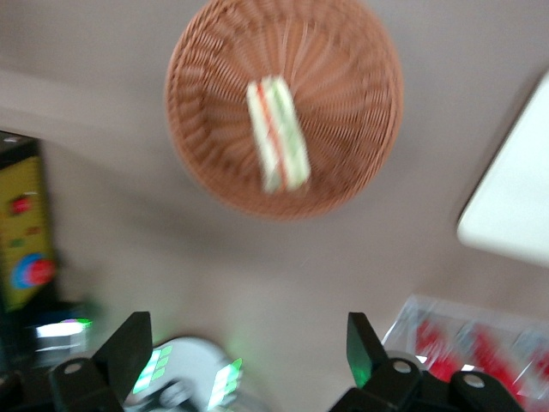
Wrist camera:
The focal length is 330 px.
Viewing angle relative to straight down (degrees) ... 27
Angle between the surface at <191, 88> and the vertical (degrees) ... 31
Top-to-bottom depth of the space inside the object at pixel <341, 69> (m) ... 0.049
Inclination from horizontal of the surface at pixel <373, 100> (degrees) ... 56
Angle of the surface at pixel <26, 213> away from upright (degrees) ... 2
